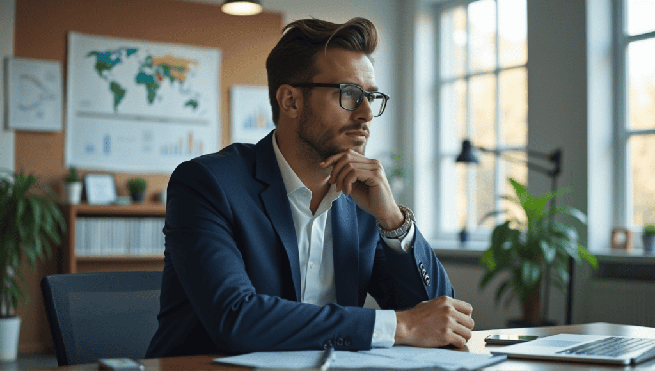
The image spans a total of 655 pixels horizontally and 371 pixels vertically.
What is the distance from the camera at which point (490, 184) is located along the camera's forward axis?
18.4ft

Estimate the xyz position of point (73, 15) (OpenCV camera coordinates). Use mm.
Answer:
(-2083, -1391, 5012)

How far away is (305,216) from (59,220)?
136 inches

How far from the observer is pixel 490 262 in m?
3.94

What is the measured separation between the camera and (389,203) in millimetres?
1647

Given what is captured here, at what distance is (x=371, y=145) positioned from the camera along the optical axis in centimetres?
600

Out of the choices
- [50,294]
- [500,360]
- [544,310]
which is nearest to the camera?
[500,360]

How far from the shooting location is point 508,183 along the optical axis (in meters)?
5.34

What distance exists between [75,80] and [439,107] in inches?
132

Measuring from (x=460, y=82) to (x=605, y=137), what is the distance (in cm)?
181

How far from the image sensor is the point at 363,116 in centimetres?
167

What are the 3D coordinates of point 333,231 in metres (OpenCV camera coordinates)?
(0.02, 0.13, 1.69)

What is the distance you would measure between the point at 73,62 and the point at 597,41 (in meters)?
4.05

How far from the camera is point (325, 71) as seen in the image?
1.73 meters

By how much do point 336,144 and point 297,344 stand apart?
68 cm

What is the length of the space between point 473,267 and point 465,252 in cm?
14

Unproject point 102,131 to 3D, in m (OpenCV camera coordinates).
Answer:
(-1.86, -0.45, 5.06)

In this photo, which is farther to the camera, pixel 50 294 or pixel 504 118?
pixel 504 118

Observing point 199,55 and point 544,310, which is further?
point 199,55

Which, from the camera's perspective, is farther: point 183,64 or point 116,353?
point 183,64

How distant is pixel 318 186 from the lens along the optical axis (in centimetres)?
180

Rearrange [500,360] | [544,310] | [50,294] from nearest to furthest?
[500,360], [50,294], [544,310]

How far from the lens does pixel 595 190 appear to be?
431cm
